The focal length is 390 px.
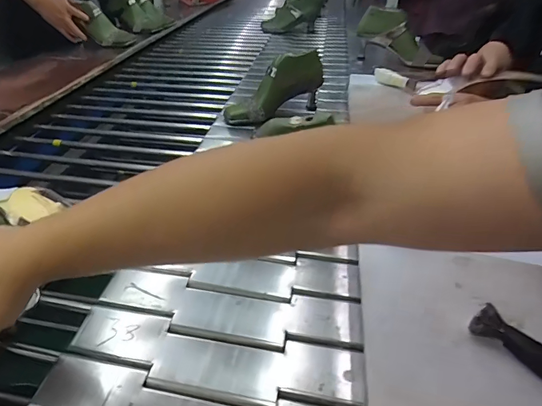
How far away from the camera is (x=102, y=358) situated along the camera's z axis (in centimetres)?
38.5

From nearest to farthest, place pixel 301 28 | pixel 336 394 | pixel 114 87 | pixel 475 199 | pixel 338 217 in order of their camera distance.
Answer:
pixel 475 199 → pixel 338 217 → pixel 336 394 → pixel 114 87 → pixel 301 28

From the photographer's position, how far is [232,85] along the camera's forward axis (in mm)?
1102

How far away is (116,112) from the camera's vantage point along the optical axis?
2.953ft

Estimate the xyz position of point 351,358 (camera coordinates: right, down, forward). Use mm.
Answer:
(80, 155, 394)

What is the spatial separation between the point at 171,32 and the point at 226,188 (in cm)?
156.8

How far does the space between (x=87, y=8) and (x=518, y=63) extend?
1.247 meters

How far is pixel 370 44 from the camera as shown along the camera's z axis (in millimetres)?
1108

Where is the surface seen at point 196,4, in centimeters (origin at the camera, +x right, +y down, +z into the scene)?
(-41.5, -110.9, 211.8)

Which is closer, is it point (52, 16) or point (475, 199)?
point (475, 199)

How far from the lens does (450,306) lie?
0.391m

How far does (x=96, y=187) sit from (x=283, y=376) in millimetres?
464

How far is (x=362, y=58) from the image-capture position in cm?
113.4

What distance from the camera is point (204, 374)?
14.80 inches

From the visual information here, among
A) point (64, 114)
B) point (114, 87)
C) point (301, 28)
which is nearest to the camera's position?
point (64, 114)

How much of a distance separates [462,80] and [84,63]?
3.292 ft

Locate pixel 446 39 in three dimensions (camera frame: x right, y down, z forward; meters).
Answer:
(0.953, -0.896, 2.184)

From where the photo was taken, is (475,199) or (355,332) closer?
(475,199)

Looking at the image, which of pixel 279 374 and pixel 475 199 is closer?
pixel 475 199

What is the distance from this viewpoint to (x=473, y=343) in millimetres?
356

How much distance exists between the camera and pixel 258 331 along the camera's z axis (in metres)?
0.416

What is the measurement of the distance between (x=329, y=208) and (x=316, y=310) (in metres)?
0.223

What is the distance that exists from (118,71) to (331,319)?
109.0 centimetres
